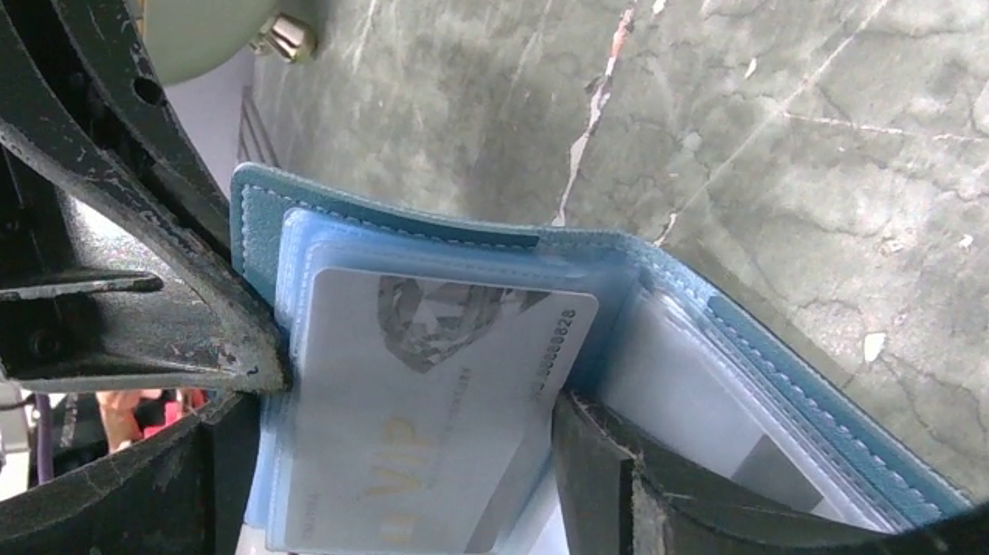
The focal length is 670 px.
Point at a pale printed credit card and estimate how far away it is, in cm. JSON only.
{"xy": [439, 357], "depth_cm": 13.2}
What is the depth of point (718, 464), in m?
0.115
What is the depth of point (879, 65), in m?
0.097
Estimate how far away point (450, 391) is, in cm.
13.7
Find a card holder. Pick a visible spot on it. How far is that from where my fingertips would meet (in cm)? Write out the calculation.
Where the fingertips would meet: pixel (404, 403), depth ≈ 14.9 cm
Card holder: pixel (685, 365), depth ≈ 12.1 cm
Ahead = object depth − fingertip depth = 12.1 − 14.9 = -2.8 cm
Right of the fingertips ≈ 5.2 cm
Down from the fingertips ≈ -1.0 cm
Total distance = √(ahead² + right² + down²) = √((-2.8)² + 5.2² + (-1.0)²) = 6.0 cm
